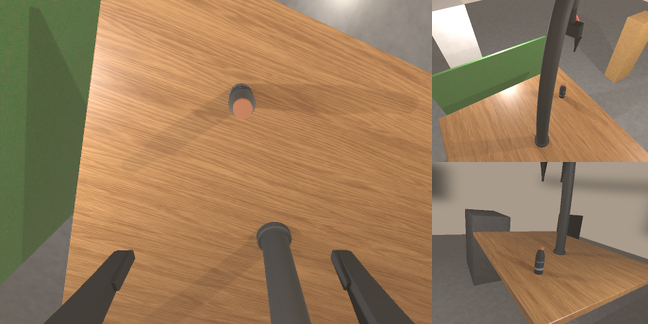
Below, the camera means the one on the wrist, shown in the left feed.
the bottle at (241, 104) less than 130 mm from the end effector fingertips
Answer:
no
